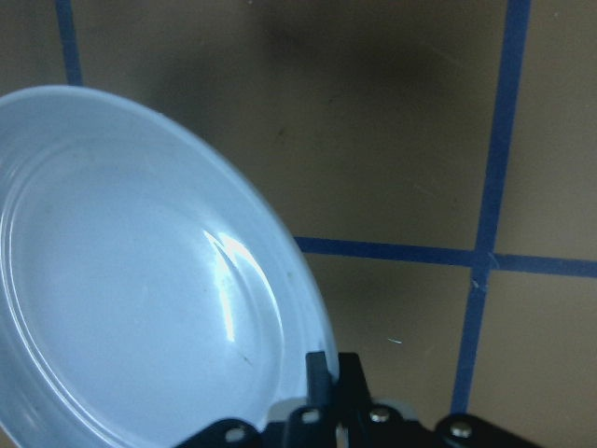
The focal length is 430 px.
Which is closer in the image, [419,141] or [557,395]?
[419,141]

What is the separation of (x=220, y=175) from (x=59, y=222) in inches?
3.08

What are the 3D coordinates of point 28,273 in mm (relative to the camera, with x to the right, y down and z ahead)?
(-121, 22, 192)

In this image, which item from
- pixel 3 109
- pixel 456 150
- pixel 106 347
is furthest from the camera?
pixel 456 150

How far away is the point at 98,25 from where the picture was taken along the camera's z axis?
0.792 ft

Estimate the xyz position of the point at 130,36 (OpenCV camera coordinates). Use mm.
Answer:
(-94, -104, 240)

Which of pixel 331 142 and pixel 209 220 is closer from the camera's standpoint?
pixel 209 220

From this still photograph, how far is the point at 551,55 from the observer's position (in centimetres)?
20.1

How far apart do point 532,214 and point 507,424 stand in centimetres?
13.5

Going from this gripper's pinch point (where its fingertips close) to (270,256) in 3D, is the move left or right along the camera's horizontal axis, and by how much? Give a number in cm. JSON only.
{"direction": "left", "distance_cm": 2.3}

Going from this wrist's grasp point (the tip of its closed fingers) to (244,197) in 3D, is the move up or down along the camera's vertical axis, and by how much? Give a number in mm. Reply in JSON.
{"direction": "up", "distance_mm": 67}

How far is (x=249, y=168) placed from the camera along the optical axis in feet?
0.82

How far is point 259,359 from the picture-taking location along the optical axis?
0.574ft

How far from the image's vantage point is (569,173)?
216 mm

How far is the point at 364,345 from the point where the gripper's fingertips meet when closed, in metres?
0.12

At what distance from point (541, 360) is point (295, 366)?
165mm

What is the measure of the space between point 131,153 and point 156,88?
0.10 metres

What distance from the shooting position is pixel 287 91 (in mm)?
231

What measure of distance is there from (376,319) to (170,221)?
0.15m

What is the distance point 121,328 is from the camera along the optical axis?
18.8 cm

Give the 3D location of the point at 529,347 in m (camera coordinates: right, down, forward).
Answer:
(0.131, 0.071, 0.248)

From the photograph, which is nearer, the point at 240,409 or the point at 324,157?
the point at 240,409

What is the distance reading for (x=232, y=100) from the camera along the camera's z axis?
0.785ft

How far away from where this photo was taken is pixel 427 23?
0.681 ft

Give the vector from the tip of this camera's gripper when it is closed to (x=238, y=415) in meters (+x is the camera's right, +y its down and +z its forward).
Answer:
(-0.038, 0.024, 0.024)

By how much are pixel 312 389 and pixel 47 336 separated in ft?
0.46

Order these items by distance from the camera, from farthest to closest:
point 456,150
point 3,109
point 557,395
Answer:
point 557,395 > point 456,150 > point 3,109
